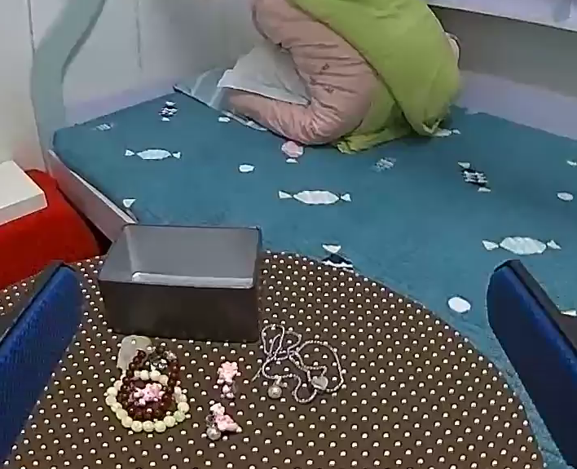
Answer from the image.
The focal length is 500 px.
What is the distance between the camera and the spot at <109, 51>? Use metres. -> 1.57 metres
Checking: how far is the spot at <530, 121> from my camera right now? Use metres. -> 1.56 metres
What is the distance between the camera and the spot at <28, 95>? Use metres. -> 1.43 metres
